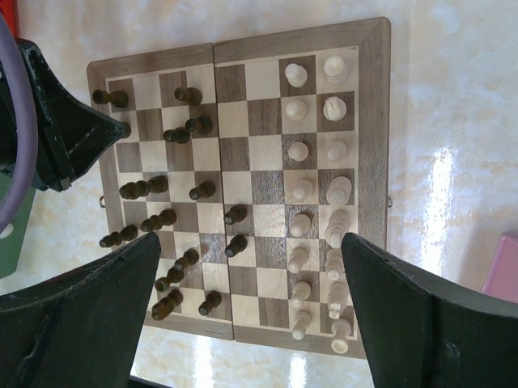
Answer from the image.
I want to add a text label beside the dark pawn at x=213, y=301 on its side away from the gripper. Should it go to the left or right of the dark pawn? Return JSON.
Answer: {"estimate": "left"}
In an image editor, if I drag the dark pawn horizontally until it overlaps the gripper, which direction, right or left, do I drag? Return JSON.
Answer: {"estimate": "right"}
